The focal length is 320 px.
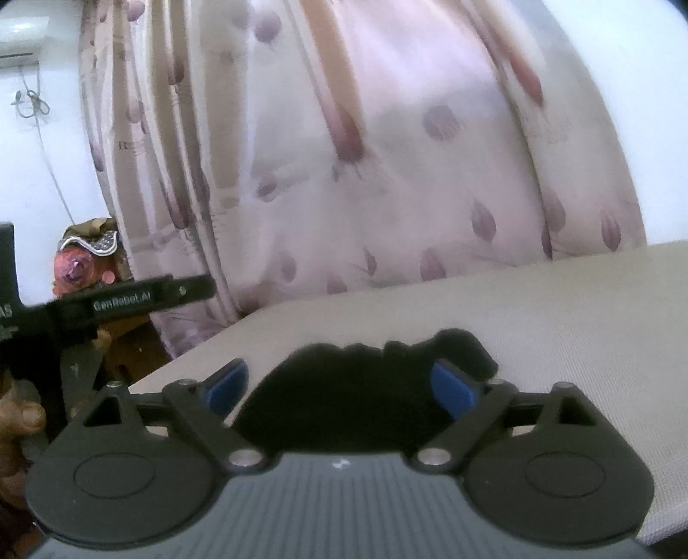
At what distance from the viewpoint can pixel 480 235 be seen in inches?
26.42

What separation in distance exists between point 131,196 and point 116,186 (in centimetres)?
8.3

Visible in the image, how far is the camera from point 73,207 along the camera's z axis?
1.181 meters

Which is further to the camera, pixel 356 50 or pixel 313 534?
pixel 356 50

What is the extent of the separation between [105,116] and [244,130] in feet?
2.756

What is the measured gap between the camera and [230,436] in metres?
0.063

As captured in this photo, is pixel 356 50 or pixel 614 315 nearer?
pixel 614 315

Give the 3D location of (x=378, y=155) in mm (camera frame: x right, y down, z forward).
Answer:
(87, -298, 677)

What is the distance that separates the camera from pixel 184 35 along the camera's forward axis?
0.731 meters

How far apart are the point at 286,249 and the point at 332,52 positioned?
1.777 ft

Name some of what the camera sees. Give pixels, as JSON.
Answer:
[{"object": "black garment", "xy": [344, 387]}]

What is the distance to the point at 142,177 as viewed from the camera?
3.467ft

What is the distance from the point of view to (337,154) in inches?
26.25

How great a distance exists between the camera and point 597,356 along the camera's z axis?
11.07 inches

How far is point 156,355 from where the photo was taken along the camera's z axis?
3.640 feet

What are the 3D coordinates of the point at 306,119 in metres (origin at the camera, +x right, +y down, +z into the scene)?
(-0.083, -0.424, 0.731)

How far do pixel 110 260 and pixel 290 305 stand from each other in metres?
0.808

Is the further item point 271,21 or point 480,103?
point 271,21
